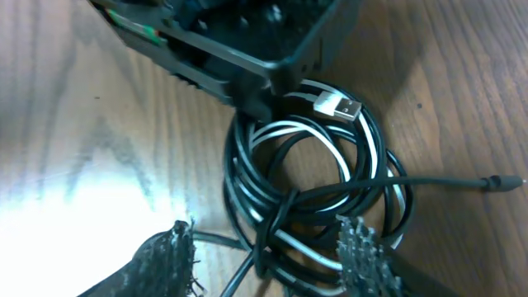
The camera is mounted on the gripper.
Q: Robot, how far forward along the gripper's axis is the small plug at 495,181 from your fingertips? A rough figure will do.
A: 0.07 m
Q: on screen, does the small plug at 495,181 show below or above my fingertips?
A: Above
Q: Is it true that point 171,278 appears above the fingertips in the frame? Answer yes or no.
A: No
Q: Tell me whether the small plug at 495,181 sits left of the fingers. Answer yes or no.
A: No
